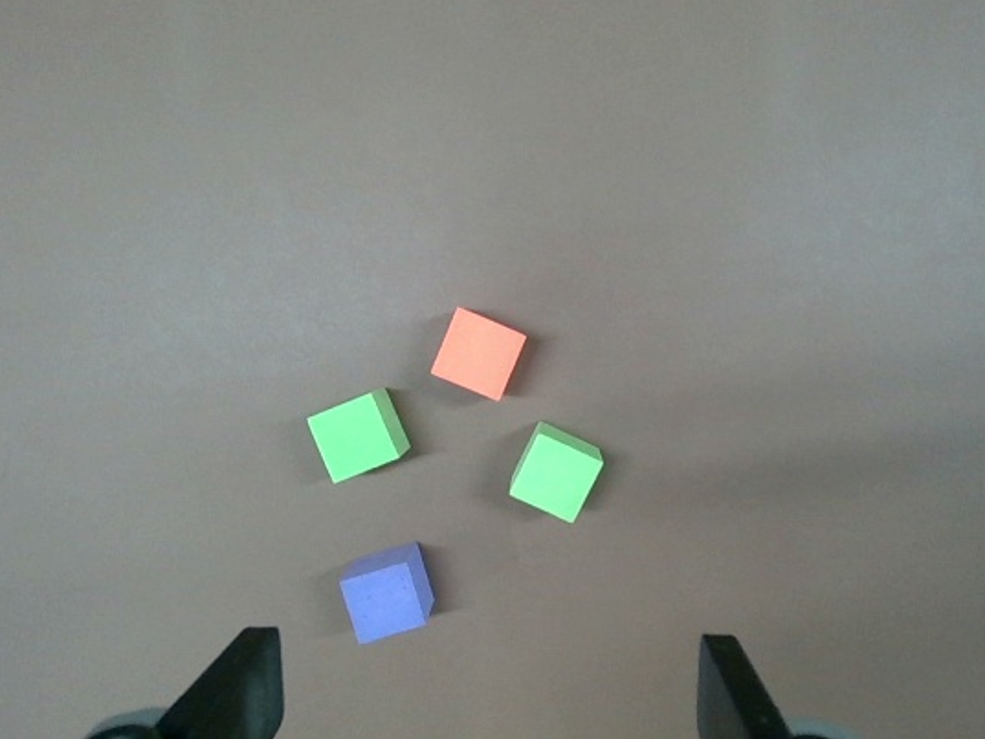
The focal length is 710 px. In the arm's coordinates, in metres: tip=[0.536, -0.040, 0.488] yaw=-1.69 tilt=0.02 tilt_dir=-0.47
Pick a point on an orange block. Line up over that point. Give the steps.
Orange block: at (479, 352)
Going straight down, the gripper lands at: (521, 434)
Offset right in the image ~ -0.032 m
Offset up in the image ~ 0.076 m
Image right, in the arm's axes = (cos(yaw), sin(yaw)) = (cos(-1.69), sin(-1.69)) = (-0.119, -0.993)
Image up, in the arm's axes = (-sin(yaw), cos(yaw)) = (0.993, -0.119)
Move = offset right * image right + offset up * image up = -0.032 * (-0.119, -0.993) + 0.076 * (0.993, -0.119) = (0.079, 0.023) m
Goal = tip + move = (0.536, -0.040) + (0.079, 0.023) = (0.615, -0.017) m
Distance to move = sqrt(0.079**2 + 0.023**2) = 0.082 m
Lined up before moving (within 0.02 m)? 0.082 >= 0.02, so no
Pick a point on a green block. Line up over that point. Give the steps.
Green block: at (556, 472)
Going straight down, the gripper lands at: (521, 434)
Offset right in the image ~ 0.029 m
Offset up in the image ~ -0.025 m
Image right, in the arm's axes = (cos(yaw), sin(yaw)) = (cos(-1.69), sin(-1.69)) = (-0.119, -0.993)
Image up, in the arm's axes = (-sin(yaw), cos(yaw)) = (0.993, -0.119)
Move = offset right * image right + offset up * image up = 0.029 * (-0.119, -0.993) + (-0.025) * (0.993, -0.119) = (-0.028, -0.026) m
Goal = tip + move = (0.536, -0.040) + (-0.028, -0.026) = (0.508, -0.066) m
Distance to move = sqrt((-0.028)**2 + (-0.026)**2) = 0.038 m
Lined up before moving (within 0.02 m)? 0.038 >= 0.02, so no
